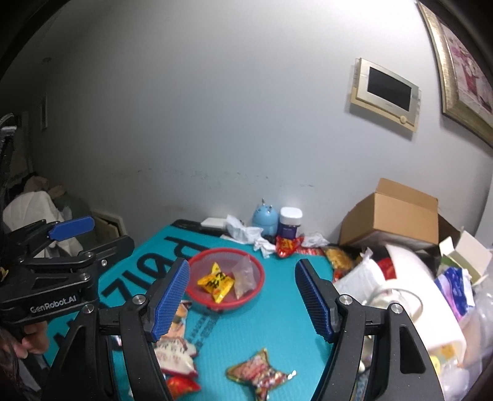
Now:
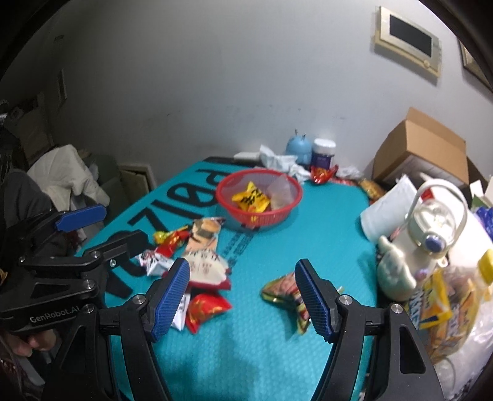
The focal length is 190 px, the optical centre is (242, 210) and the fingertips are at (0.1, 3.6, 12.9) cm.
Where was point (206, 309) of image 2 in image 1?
[179, 388]
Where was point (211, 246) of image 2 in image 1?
[180, 331]
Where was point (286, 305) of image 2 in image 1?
[247, 385]
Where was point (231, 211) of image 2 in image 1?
[197, 293]
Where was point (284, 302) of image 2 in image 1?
[245, 383]
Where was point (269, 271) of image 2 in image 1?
[233, 354]
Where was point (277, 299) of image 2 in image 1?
[239, 380]
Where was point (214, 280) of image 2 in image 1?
[184, 370]
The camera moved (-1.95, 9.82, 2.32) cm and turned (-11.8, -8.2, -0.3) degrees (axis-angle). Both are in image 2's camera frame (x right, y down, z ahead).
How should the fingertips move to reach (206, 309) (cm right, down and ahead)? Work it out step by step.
Same point in image 1: (179, 388)
Lens distortion: too large to triangulate
Depth by eye ≈ 21.2 cm
Right of the camera ≈ -4.6 cm
Down from the camera ≈ 12.4 cm
Offset = (right, down, depth) − fingertips = (-4.6, 12.4, 21.2) − (0.1, 3.6, 12.9) = (-4.7, 8.8, 8.3) cm
Between the fingers? no
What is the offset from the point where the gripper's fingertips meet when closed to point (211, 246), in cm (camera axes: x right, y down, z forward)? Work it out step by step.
Same point in image 1: (180, 331)
Lens distortion: too large to triangulate
Depth by eye ≈ 31.7 cm
Right of the camera ≈ -5.3 cm
Down from the camera ≈ 6.1 cm
Offset = (right, down, depth) − fingertips = (-5.3, 6.1, 31.7) − (0.1, 3.6, 12.9) = (-5.4, 2.5, 18.8) cm
Between the fingers? no
